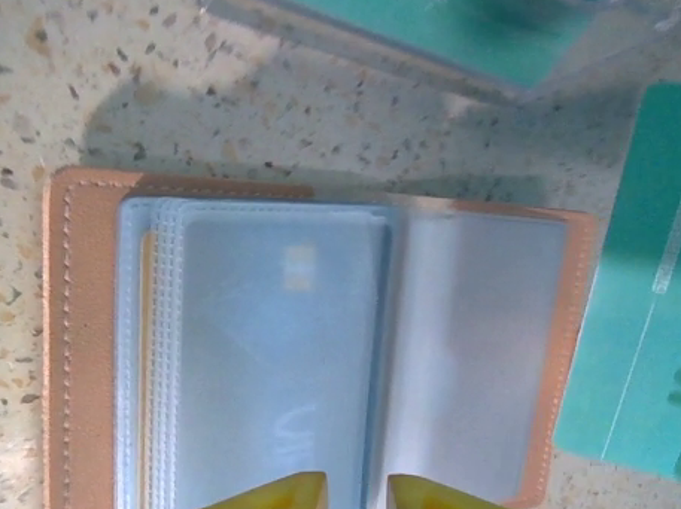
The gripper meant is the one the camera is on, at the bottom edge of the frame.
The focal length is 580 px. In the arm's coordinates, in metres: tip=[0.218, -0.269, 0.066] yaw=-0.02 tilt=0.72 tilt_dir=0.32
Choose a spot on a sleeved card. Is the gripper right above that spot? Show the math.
Sleeved card: at (274, 368)
Going straight down, the gripper lands at: (233, 413)
Gap right in the image ≈ 0.011 m
Gap up in the image ≈ 0.008 m
Image right, in the arm's axes = (cos(yaw), sin(yaw)) = (cos(-0.02), sin(-0.02)) = (1.000, -0.020)
Image up, in the arm's axes = (-sin(yaw), cos(yaw)) = (0.020, 1.000)
Move = gap right × image right + gap up × image up = 0.011 × (1.000, -0.020) + 0.008 × (0.020, 1.000) = (0.011, 0.008) m
New position = tip + move = (0.218, -0.269) + (0.011, 0.008) = (0.229, -0.261) m
Distance to move = √(0.011² + 0.008²) = 0.014 m
Lined up (within 0.02 m)? 0.014 < 0.02, so yes
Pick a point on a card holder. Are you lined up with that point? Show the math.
Card holder: at (319, 368)
Going straight down, the gripper lands at: (233, 413)
Gap right in the image ≈ 0.023 m
Gap up in the image ≈ 0.005 m
Image right, in the arm's axes = (cos(yaw), sin(yaw)) = (cos(-0.02), sin(-0.02)) = (1.000, -0.020)
Image up, in the arm's axes = (-sin(yaw), cos(yaw)) = (0.020, 1.000)
Move = gap right × image right + gap up × image up = 0.023 × (1.000, -0.020) + 0.005 × (0.020, 1.000) = (0.023, 0.005) m
New position = tip + move = (0.218, -0.269) + (0.023, 0.005) = (0.241, -0.264) m
Distance to move = √(0.023² + 0.005²) = 0.024 m
Lined up (within 0.02 m)? 0.024 ≥ 0.02, so no
